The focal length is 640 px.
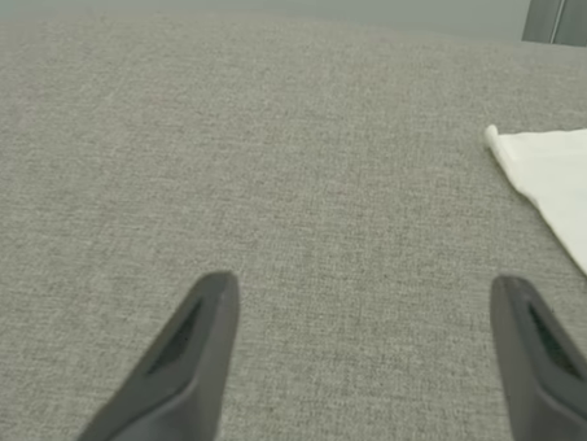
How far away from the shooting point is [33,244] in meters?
0.228

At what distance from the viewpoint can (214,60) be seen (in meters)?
0.345

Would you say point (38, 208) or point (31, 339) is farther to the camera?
point (38, 208)

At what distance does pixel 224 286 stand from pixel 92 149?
0.193 metres

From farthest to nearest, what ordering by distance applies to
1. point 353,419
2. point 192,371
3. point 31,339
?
point 31,339, point 353,419, point 192,371

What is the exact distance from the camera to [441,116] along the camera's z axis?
0.291m

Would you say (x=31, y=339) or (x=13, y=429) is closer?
(x=13, y=429)

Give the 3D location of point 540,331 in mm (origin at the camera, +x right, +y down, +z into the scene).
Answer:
(36, 16, 89)

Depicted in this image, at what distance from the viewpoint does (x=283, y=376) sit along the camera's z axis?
0.180m

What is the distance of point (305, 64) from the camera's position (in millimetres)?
341

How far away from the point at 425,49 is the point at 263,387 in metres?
0.249

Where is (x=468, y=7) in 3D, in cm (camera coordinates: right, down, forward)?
(18.9, -22.9, 68.5)

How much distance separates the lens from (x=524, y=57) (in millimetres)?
356

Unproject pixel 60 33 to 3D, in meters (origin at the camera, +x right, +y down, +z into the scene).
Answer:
(-0.135, -0.109, 0.388)

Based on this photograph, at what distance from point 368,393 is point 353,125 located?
143mm

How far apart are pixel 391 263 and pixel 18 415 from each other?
12.1 centimetres

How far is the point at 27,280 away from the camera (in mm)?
214

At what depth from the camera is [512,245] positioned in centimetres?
21.9

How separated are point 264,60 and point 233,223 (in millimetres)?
142

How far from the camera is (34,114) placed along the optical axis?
0.301m

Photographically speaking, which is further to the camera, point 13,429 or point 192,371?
point 13,429

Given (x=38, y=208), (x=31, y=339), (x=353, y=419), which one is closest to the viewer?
(x=353, y=419)

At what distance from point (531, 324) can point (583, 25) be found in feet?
2.257
